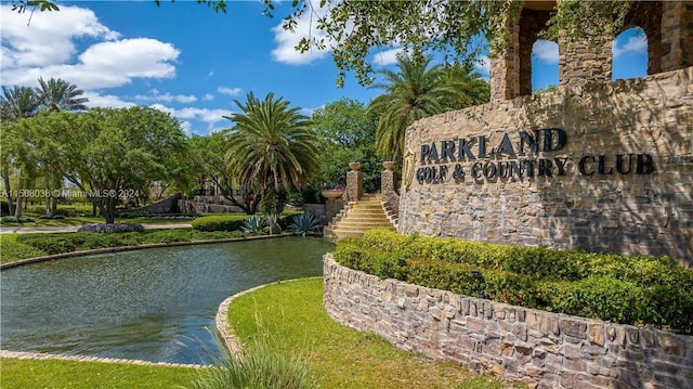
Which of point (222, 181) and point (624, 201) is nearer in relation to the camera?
point (624, 201)

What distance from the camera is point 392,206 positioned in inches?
959

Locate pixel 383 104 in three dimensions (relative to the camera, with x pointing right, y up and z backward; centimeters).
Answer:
(227, 545, -2609)

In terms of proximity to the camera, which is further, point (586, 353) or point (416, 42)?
point (416, 42)

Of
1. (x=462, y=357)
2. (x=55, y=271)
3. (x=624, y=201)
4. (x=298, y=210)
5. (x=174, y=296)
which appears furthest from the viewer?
(x=298, y=210)

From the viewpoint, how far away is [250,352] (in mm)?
4113

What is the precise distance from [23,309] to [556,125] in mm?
12743

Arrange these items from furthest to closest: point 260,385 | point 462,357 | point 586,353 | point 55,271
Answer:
point 55,271 > point 462,357 > point 586,353 > point 260,385

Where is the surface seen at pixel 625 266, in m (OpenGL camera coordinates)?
(4.27, -1.10, -6.59)

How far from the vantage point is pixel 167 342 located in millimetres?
8297

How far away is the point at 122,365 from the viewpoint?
651 centimetres

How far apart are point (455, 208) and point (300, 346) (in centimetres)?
498

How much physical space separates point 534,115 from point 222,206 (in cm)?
3666

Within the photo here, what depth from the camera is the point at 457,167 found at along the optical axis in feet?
33.3

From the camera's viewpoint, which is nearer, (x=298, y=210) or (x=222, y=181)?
(x=298, y=210)

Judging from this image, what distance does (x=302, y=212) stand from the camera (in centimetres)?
3328

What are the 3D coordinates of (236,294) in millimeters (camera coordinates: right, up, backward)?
(-2972, -2694, -11633)

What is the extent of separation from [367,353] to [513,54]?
26.2 ft

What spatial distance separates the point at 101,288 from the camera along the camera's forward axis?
12586mm

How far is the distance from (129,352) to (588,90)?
31.4 feet

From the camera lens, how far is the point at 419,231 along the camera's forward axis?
447 inches

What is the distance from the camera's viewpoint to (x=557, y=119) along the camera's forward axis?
8195 millimetres

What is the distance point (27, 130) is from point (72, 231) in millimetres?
6499
